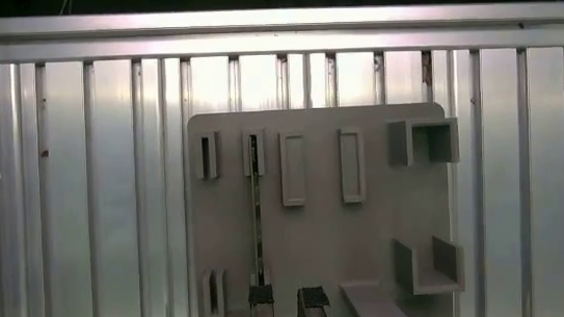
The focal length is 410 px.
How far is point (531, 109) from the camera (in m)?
0.339
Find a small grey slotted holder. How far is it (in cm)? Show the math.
Location: (355, 182)
Edge pixels: (192, 249), (449, 235)
Size in the image = √((449 - 192)² + (249 - 235)²) = 257 px
True size ≈ 20.8 cm
Distance from the camera = focal length × true size / size in the image = 410 × 20.8 / 257 = 33.2 cm
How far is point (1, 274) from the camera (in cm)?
33.7
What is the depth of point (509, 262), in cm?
33.9
